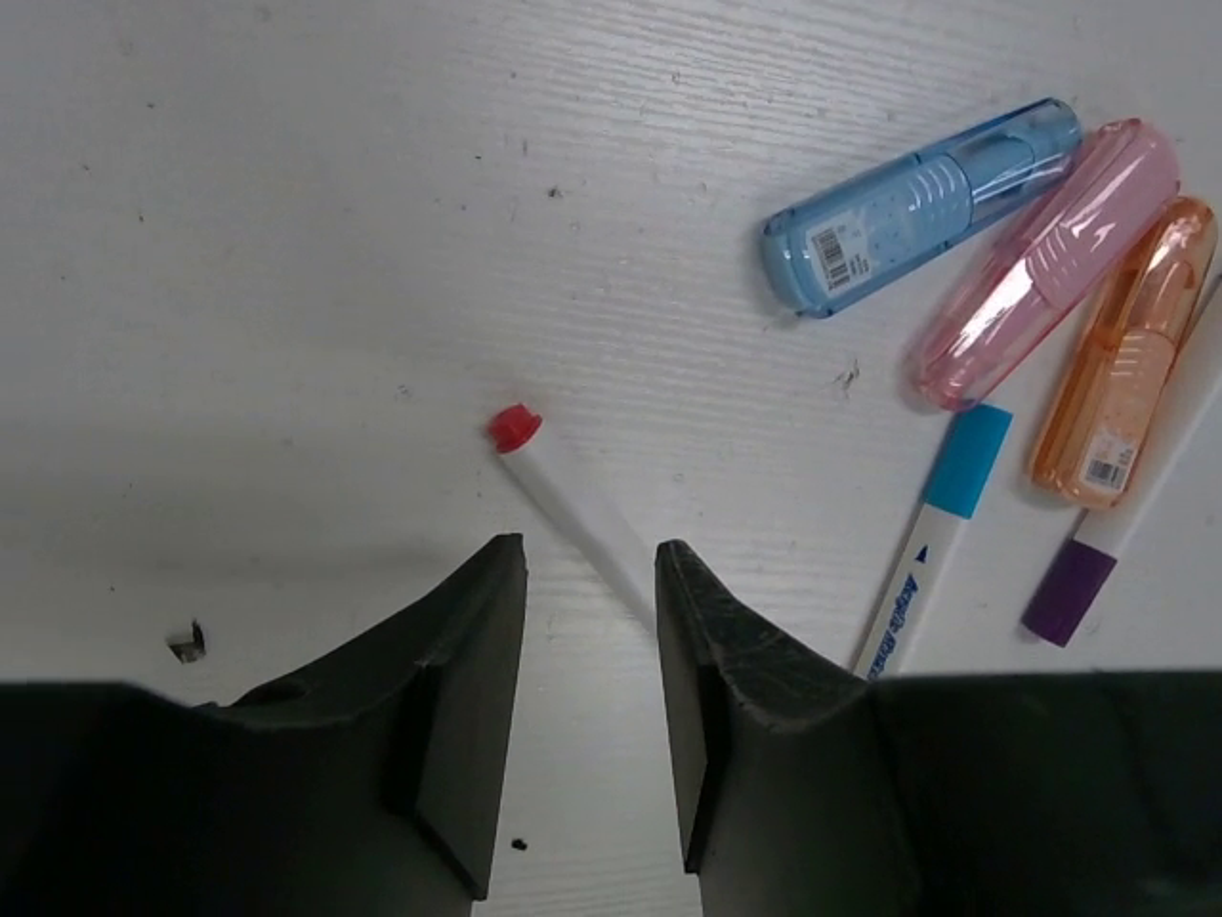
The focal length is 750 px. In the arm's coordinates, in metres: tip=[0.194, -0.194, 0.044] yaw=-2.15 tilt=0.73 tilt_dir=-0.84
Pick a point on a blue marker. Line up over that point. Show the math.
Blue marker: pixel (850, 239)
Spot straight below the gripper: (559, 509)
Offset right in the image ≈ 0.065 m
Offset up in the image ≈ 0.063 m
Image right, in the arm's axes = (cos(yaw), sin(yaw)) = (cos(-2.15), sin(-2.15)) = (-0.547, -0.837)
Image up, in the arm's axes = (-sin(yaw), cos(yaw)) = (0.837, -0.547)
Move = offset right × image right + offset up × image up = 0.065 × (-0.547, -0.837) + 0.063 × (0.837, -0.547) = (0.017, -0.089) m
Target = tip + move = (0.194, -0.194) + (0.017, -0.089) = (0.211, -0.283) m
Distance to move = √(0.017² + (-0.089)²) = 0.091 m
Lined up before moving (within 0.02 m)? 0.091 ≥ 0.02, so no
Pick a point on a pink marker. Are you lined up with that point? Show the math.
Pink marker: pixel (1041, 268)
Spot straight below the gripper: (559, 509)
Offset right in the image ≈ 0.120 m
Offset up in the image ≈ 0.058 m
Image right, in the arm's axes = (cos(yaw), sin(yaw)) = (cos(-2.15), sin(-2.15)) = (-0.547, -0.837)
Image up, in the arm's axes = (-sin(yaw), cos(yaw)) = (0.837, -0.547)
Move = offset right × image right + offset up × image up = 0.120 × (-0.547, -0.837) + 0.058 × (0.837, -0.547) = (-0.017, -0.132) m
Target = tip + move = (0.194, -0.194) + (-0.017, -0.132) = (0.177, -0.326) m
Distance to move = √((-0.017)² + (-0.132)²) = 0.133 m
Lined up (within 0.02 m)? 0.133 ≥ 0.02, so no
